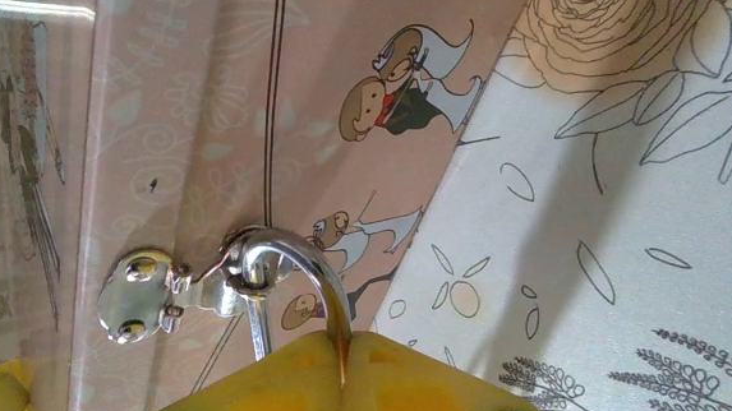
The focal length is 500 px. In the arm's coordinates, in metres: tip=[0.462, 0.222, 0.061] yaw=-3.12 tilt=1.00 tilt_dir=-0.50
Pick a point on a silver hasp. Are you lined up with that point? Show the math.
Silver hasp: pixel (153, 291)
Spot straight below the gripper: (490, 315)
Offset right in the image ≈ -0.014 m
Offset up in the image ≈ 0.015 m
Image right, in the arm's axes = (cos(yaw), sin(yaw)) = (cos(-3.12), sin(-3.12)) = (-1.000, -0.022)
Image up, in the arm's axes = (-sin(yaw), cos(yaw)) = (0.022, -1.000)
Move = offset right × image right + offset up × image up = -0.014 × (-1.000, -0.022) + 0.015 × (0.022, -1.000) = (0.014, -0.015) m
New position = tip + move = (0.462, 0.222) + (0.014, -0.015) = (0.476, 0.207) m
Distance to move = √(0.014² + (-0.015)²) = 0.021 m
Lined up (within 0.02 m)? 0.021 ≥ 0.02, so no
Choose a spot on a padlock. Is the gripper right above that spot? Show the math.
Padlock: pixel (316, 261)
Spot straight below the gripper: (490, 315)
Offset right in the image ≈ 0.001 m
Offset up in the image ≈ 0.020 m
Image right, in the arm's axes = (cos(yaw), sin(yaw)) = (cos(-3.12), sin(-3.12)) = (-1.000, -0.022)
Image up, in the arm's axes = (-sin(yaw), cos(yaw)) = (0.022, -1.000)
Move = offset right × image right + offset up × image up = 0.001 × (-1.000, -0.022) + 0.020 × (0.022, -1.000) = (-0.001, -0.020) m
New position = tip + move = (0.462, 0.222) + (-0.001, -0.020) = (0.461, 0.202) m
Distance to move = √((-0.001)² + (-0.020)²) = 0.02002 m
Lined up (within 0.02 m)? 0.02002 ≥ 0.02, so no
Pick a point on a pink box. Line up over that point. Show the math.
Pink box: pixel (179, 56)
Spot straight below the gripper: (490, 315)
Offset right in the image ≈ 0.008 m, after correcting for the viewing angle (in raw pixels, the point is left of the landing spot)
Offset up in the image ≈ 0.052 m
Image right, in the arm's axes = (cos(yaw), sin(yaw)) = (cos(-3.12), sin(-3.12)) = (-1.000, -0.022)
Image up, in the arm's axes = (-sin(yaw), cos(yaw)) = (0.022, -1.000)
Move = offset right × image right + offset up × image up = 0.008 × (-1.000, -0.022) + 0.052 × (0.022, -1.000) = (-0.007, -0.052) m
New position = tip + move = (0.462, 0.222) + (-0.007, -0.052) = (0.455, 0.170) m
Distance to move = √((-0.007)² + (-0.052)²) = 0.052 m
Lined up to begin with (within 0.02 m)? 0.052 ≥ 0.02, so no
